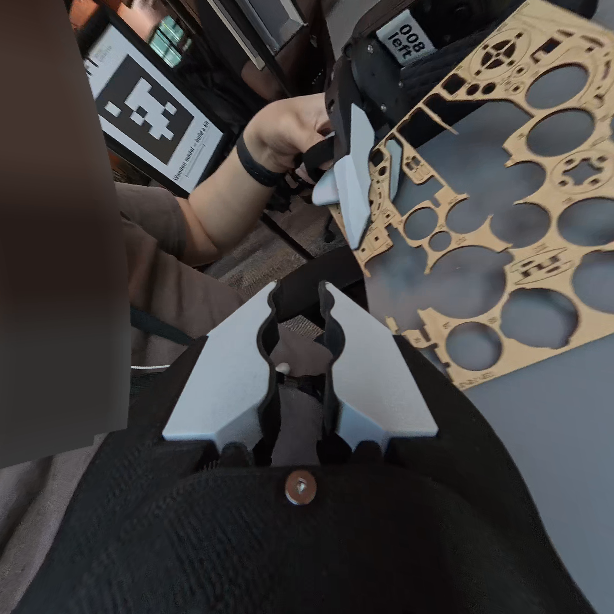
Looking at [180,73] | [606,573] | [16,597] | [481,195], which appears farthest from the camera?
[180,73]

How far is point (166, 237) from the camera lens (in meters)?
0.330

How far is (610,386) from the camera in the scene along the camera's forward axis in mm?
110

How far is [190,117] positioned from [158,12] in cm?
665.3

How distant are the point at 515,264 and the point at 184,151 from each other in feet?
2.349

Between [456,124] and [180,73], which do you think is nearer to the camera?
[456,124]

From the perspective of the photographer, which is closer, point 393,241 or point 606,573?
point 606,573

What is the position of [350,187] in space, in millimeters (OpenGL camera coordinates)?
(31, 86, -188)

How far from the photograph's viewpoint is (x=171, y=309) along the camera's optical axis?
238 millimetres

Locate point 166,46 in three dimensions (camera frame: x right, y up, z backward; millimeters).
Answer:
(-2312, 4280, -4270)

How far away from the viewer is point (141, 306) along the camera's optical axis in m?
0.220

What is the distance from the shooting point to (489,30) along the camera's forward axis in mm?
218

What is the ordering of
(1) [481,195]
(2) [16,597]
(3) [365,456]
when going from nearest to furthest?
(3) [365,456]
(2) [16,597]
(1) [481,195]

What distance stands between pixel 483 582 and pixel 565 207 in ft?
0.519

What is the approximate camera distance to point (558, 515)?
10.5cm

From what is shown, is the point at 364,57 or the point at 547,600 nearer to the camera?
the point at 547,600

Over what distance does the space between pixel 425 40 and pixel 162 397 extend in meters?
0.278

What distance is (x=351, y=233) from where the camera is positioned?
19.4 cm

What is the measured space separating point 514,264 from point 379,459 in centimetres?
13.6

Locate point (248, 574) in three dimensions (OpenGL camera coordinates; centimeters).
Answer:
(-0.9, -4.1, -4.0)

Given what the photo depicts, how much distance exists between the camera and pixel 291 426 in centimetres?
20.7

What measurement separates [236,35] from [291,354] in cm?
77.9

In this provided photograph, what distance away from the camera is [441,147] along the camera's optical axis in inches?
9.11
